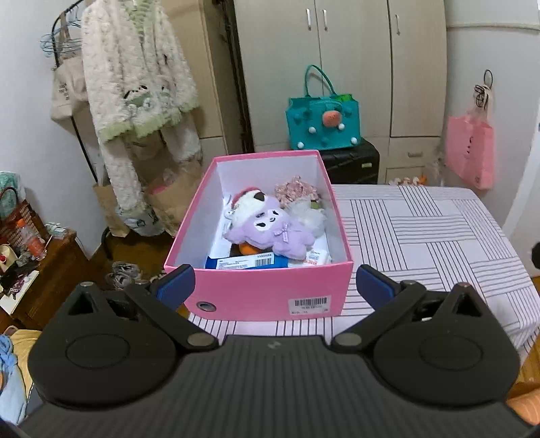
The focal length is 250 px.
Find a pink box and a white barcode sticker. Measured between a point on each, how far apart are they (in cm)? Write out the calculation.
Pink box: at (257, 294), depth ~ 26.0 cm
White barcode sticker: at (319, 305), depth ~ 27.2 cm
Difference in the image plane ~ 7.3 cm
Depth difference = 27.2 - 26.0 = 1.2 cm
Distance = sqrt(difference in the image plane**2 + depth difference**2) = sqrt(7.3**2 + 1.2**2) = 7.4 cm
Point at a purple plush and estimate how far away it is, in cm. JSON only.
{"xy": [272, 227], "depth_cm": 34.3}
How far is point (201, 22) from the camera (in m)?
0.899
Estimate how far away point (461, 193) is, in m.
0.478
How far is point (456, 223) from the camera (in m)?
0.400
